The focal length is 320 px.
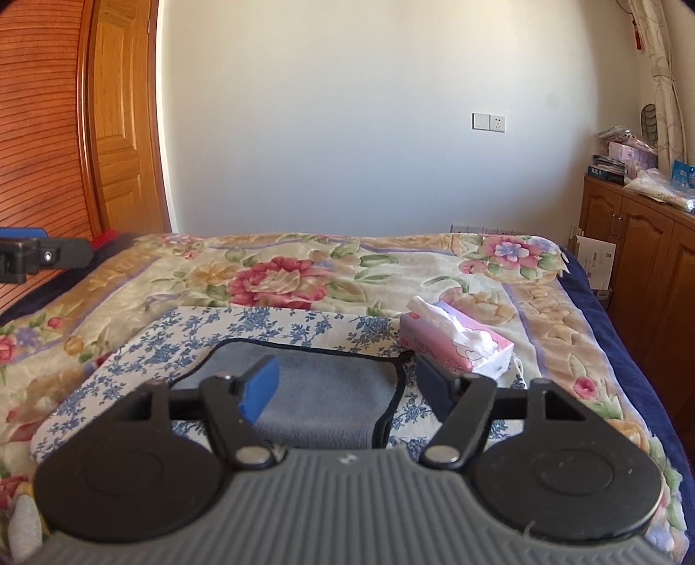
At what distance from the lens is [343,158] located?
1571 mm

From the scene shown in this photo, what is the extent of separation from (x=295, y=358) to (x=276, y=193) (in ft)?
4.738

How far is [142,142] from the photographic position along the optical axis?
59.35 inches

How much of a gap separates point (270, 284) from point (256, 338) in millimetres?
251

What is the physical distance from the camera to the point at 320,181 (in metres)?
1.647

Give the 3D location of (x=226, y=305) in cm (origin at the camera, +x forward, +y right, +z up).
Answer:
(64.1, -25.8, -4.3)

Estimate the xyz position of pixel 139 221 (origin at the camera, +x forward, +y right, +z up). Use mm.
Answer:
(1600, -1248, 375)

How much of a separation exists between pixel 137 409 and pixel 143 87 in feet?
7.079

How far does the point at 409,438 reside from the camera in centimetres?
32.6

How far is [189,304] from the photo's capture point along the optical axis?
651mm

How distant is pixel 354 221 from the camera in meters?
1.712

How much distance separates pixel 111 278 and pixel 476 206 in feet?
5.260

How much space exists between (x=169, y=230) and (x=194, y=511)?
219.4cm

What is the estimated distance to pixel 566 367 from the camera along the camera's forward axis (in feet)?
1.411

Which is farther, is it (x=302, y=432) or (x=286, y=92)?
(x=286, y=92)

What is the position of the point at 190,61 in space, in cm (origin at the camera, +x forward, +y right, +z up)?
(140.9, -94.9, 134.2)

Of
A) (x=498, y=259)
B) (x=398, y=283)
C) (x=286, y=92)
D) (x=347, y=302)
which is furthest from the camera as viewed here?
(x=286, y=92)

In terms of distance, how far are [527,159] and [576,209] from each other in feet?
1.322

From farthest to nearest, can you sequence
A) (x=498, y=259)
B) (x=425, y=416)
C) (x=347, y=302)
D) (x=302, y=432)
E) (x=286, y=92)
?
(x=286, y=92)
(x=498, y=259)
(x=347, y=302)
(x=425, y=416)
(x=302, y=432)

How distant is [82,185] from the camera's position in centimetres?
75.6

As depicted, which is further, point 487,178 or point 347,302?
point 487,178

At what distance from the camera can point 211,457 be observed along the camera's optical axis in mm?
52

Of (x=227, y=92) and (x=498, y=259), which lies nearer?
(x=498, y=259)
